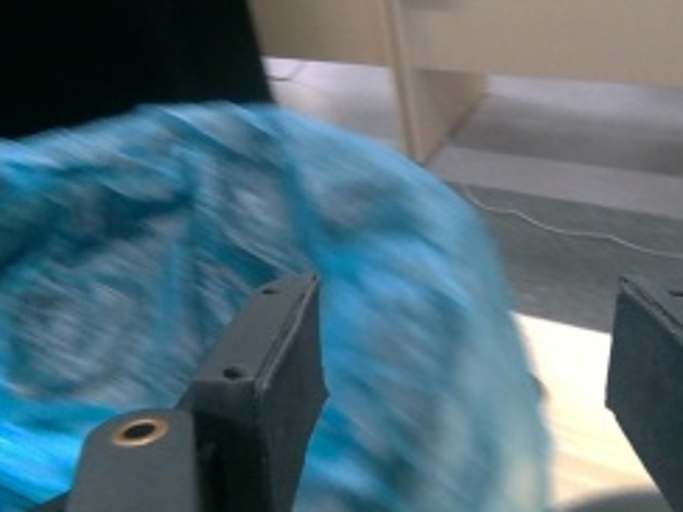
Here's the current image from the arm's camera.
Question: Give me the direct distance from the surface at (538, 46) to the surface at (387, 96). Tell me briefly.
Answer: My estimate is 855 mm.

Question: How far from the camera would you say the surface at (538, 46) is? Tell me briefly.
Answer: 1535 mm, roughly.

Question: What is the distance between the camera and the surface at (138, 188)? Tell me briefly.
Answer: 285 mm.

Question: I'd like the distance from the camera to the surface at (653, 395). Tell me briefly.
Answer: Maybe 85 mm.

